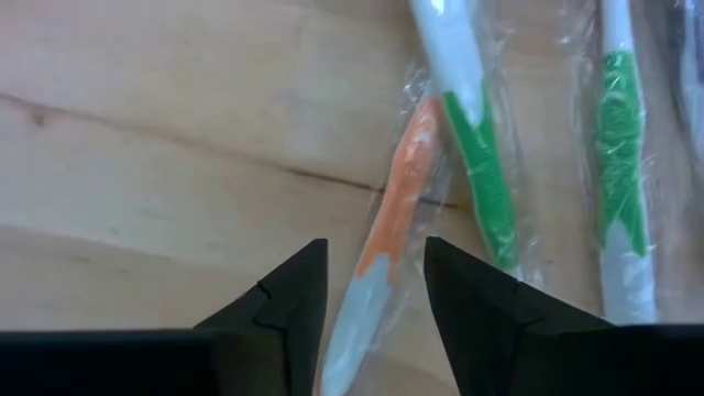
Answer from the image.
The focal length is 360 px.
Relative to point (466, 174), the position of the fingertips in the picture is lower.
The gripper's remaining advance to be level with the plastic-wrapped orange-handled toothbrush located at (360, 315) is 0.3in.
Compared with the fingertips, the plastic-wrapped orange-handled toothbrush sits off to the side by 0.3in to the left.
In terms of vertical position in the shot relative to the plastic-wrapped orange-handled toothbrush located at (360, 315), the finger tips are further up.
